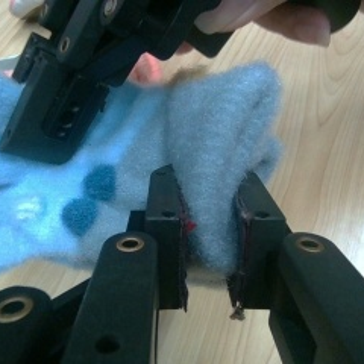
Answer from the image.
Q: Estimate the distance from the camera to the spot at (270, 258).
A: Approx. 77 mm
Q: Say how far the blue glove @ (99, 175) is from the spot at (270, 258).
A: Approx. 58 mm
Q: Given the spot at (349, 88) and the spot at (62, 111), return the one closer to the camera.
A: The spot at (62, 111)
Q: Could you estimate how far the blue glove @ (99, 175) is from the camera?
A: Approx. 104 mm
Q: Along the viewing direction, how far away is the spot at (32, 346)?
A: Approx. 49 mm
